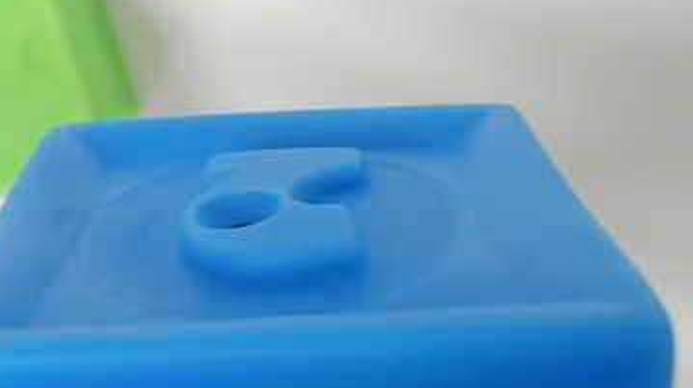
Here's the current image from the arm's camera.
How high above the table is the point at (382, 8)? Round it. about 0 in
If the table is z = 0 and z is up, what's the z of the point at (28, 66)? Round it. about 2 in
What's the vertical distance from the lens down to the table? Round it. about 12 in
